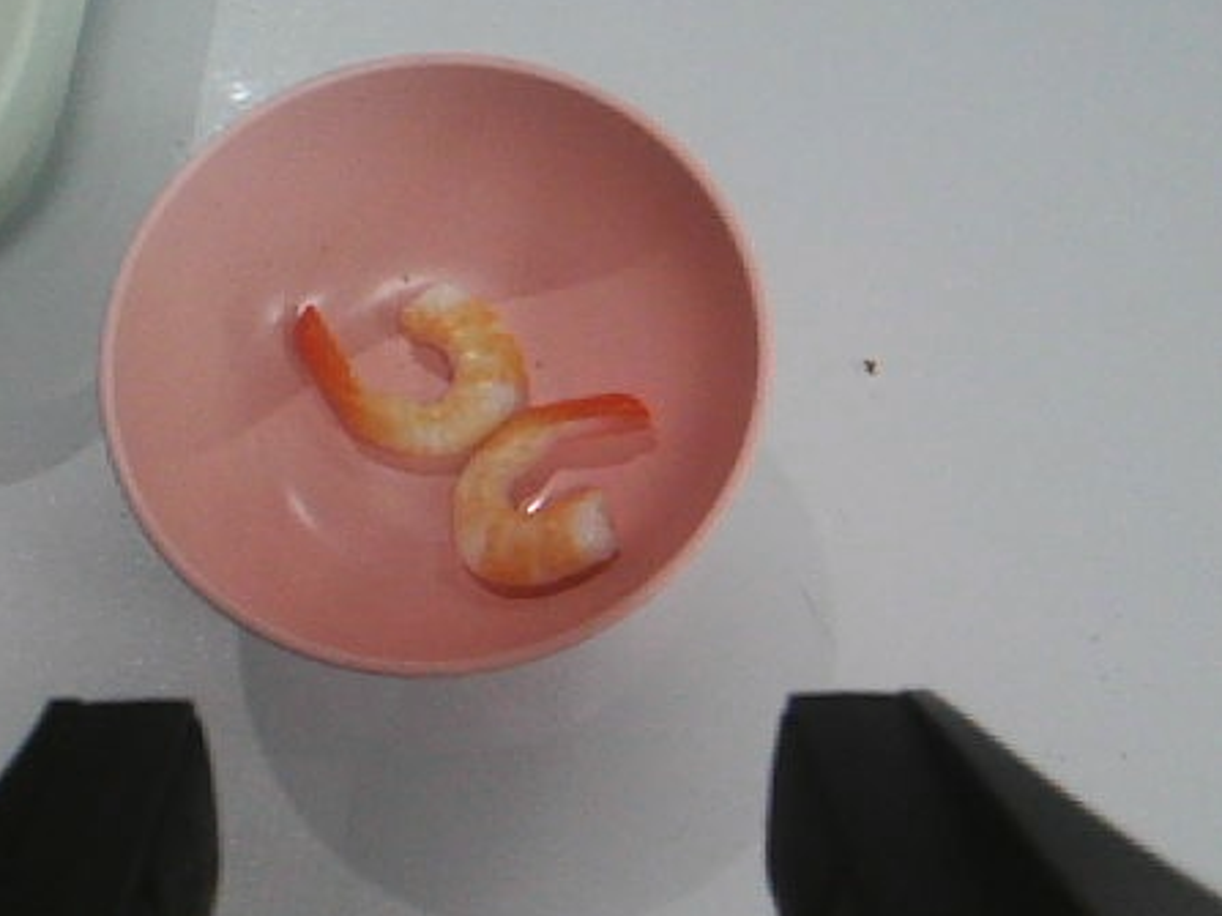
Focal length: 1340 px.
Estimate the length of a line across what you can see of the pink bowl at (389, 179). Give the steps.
Real size ≈ 13.3 cm
Edge pixels: (204, 595), (662, 137)
Apparent size = √((662 − 204)² + (595 − 137)²) = 648 px
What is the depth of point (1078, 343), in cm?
32.5
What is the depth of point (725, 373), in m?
0.28
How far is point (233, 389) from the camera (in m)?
0.31
